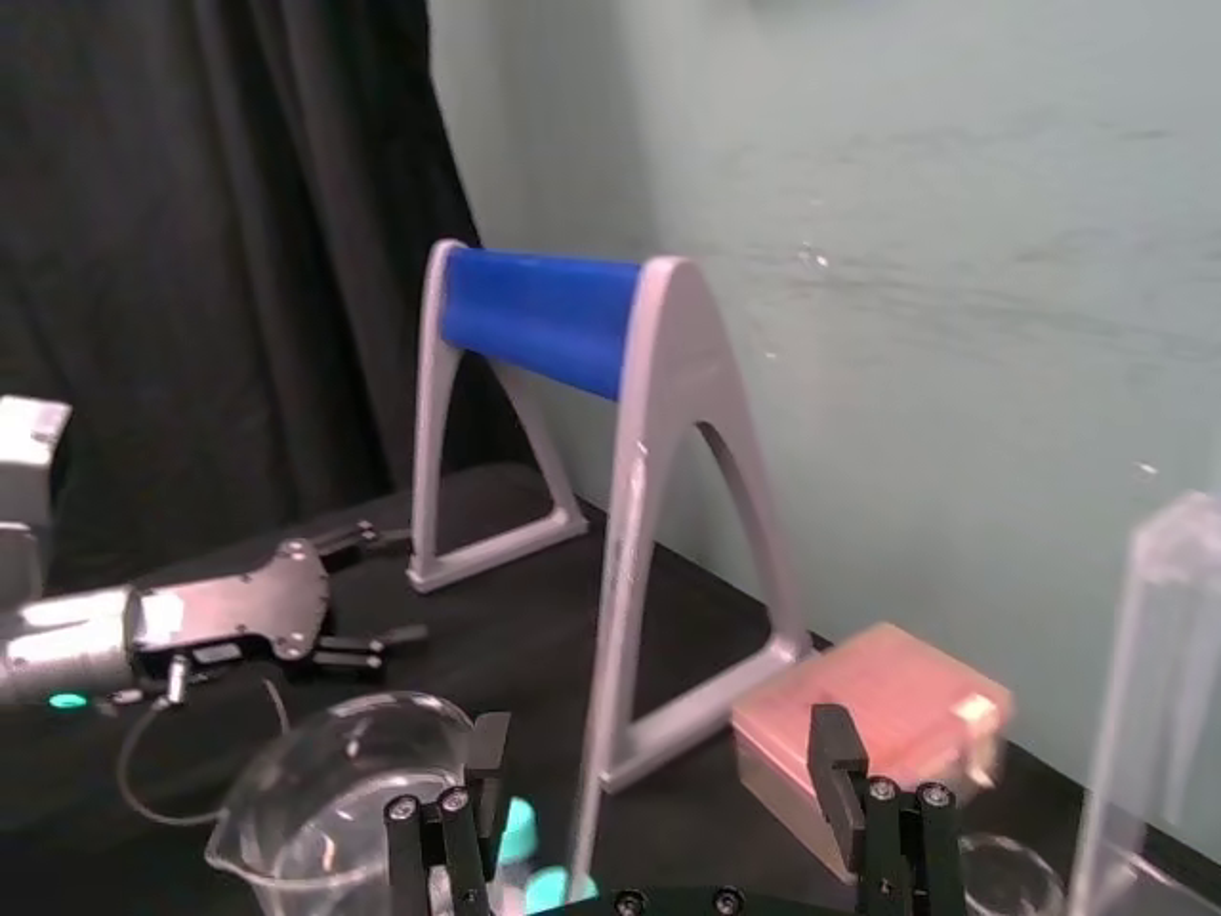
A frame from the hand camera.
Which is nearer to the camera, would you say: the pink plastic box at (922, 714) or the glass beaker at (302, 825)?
The glass beaker

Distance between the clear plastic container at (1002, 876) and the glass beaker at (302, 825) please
0.282 m

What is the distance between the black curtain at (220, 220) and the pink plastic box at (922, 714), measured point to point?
1.086 m

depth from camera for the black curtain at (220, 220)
1.044 m

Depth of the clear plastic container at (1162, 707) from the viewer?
0.273 m

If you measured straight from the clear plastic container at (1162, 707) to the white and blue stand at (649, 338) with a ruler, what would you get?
0.248 m

